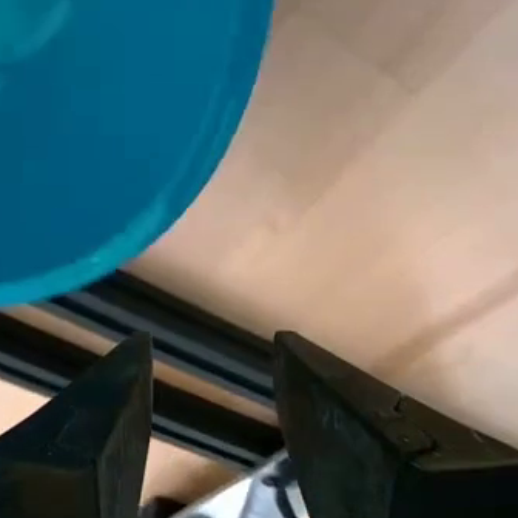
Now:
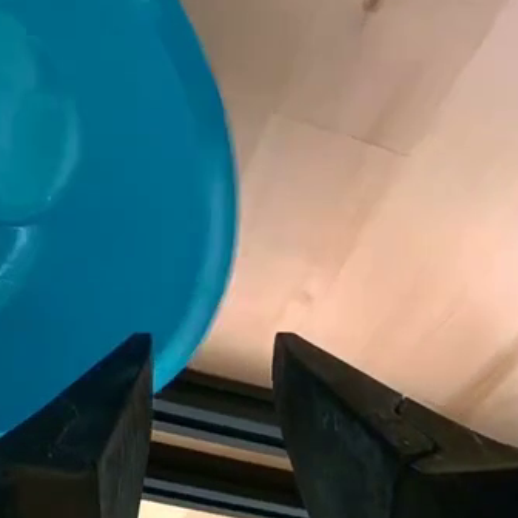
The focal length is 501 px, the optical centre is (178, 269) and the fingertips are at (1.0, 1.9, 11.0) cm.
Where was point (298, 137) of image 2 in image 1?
[315, 47]
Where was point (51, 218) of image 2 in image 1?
[20, 71]
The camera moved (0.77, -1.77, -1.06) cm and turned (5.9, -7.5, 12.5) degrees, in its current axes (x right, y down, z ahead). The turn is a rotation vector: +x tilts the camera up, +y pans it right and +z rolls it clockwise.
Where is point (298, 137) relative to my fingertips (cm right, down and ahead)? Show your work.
Match in image 1: (315, 47)
Lens distortion: small
With the camera's turn undone = (315, 47) rotated by (-5.9, 7.5, -12.5) degrees = (334, 68)
Shift in y = 68 − 137 = -69 px
Pixels from centre = 68 − 269 = -201 px
Depth = (focal length × move down − pixels from centre × move ahead) / shift = (501 × (-1.77) − (-201) × (-1.06)) / (-69) = (-886.77 − 213.06) / (-69) = -1099.83 / (-69) = 15.9 cm
Right of the camera = (x − centre x) × depth / focal length = (298 − 178) × 15.9 / 501 = 3.8 cm
Down from the camera = (y − centre y) × depth / focal length = (137 − 269) × 15.9 / 501 = -4.2 cm
Offset = (right, down, depth) − fingertips = (3.8, -4.2, 15.9) − (1.0, 1.9, 11.0) = (2.8, -6.1, 4.9) cm
Between the fingers? no
